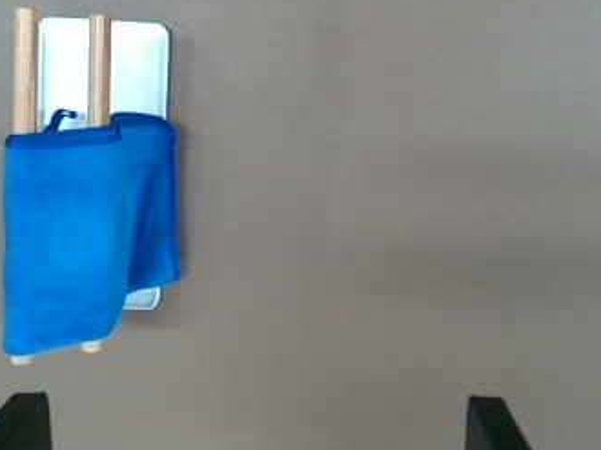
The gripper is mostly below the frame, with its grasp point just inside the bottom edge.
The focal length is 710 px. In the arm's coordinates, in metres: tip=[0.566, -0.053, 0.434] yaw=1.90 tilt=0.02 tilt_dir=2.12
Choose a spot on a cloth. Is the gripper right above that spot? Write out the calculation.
Cloth: pixel (88, 195)
Spot straight below the gripper: (282, 202)
Gap right in the picture ~ -0.130 m
Gap up in the picture ~ 0.022 m
Picture right, in the arm's axes = (cos(yaw), sin(yaw)) = (cos(1.90), sin(1.90)) = (-0.323, 0.946)
Picture up, in the arm's axes = (-sin(yaw), cos(yaw)) = (-0.946, -0.323)
Move = gap right * picture right + gap up * picture up = -0.130 * (-0.323, 0.946) + 0.022 * (-0.946, -0.323) = (0.021, -0.130) m
Goal = tip + move = (0.566, -0.053) + (0.021, -0.130) = (0.587, -0.183) m
Length of the move = sqrt(0.021**2 + (-0.130)**2) = 0.132 m
Lined up (within 0.02 m)? 0.132 >= 0.02, so no
